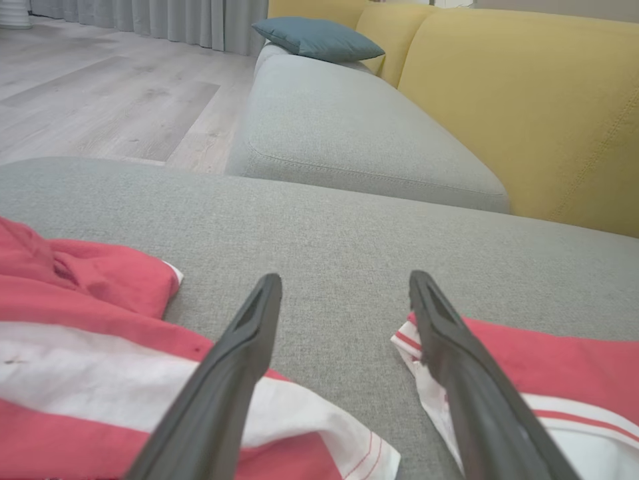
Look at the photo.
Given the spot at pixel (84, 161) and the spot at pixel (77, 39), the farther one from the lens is the spot at pixel (77, 39).
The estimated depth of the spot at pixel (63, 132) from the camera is 47.6 inches.
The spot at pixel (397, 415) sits 6.6 inches from the camera.
